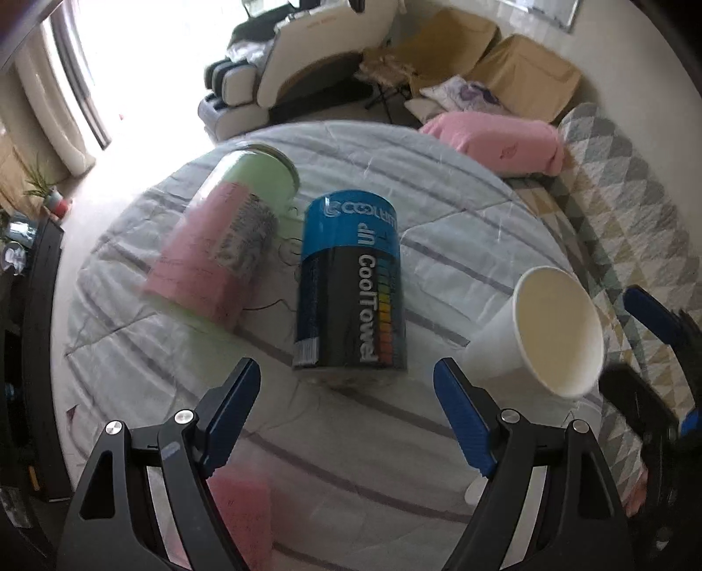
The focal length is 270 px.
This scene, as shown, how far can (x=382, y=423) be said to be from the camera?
15.8 cm

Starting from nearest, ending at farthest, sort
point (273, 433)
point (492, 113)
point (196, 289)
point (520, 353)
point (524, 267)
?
point (520, 353) → point (196, 289) → point (273, 433) → point (524, 267) → point (492, 113)

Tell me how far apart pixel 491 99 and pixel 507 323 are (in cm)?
121.8

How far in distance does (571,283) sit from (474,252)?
10.6 cm

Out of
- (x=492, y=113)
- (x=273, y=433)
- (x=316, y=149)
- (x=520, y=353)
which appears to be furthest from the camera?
(x=492, y=113)

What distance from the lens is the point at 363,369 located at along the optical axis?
118mm

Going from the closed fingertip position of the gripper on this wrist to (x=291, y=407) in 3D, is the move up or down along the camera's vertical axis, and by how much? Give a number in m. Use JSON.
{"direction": "down", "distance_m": 0.041}

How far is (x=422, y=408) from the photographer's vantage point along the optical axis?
0.532ft

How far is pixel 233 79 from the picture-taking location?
1.01 meters

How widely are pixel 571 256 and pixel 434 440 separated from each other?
89.4 cm

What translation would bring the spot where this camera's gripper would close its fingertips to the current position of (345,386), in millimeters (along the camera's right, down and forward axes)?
(0, 28, 36)

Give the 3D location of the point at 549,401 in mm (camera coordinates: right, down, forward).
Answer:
(170, 93, 162)

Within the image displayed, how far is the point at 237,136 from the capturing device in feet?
4.35

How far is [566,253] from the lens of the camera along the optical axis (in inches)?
26.28

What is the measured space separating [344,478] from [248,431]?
6.9 centimetres

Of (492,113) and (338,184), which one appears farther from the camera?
(492,113)

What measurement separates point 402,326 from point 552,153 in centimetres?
105.5

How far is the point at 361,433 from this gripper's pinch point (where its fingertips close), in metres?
0.06

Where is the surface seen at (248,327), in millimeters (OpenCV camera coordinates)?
(-67, 26, 179)

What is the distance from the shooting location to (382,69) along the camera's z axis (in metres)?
1.13

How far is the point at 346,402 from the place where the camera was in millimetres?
163

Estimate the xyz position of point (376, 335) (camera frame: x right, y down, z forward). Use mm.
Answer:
(15, 21, 124)

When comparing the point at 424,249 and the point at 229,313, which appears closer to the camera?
the point at 229,313

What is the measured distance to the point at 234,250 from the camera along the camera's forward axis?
144 millimetres

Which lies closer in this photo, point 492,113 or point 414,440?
point 414,440

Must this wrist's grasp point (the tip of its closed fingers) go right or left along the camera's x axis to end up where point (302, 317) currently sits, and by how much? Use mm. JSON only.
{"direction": "left", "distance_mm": 22}

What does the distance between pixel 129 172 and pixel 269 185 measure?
6.048ft
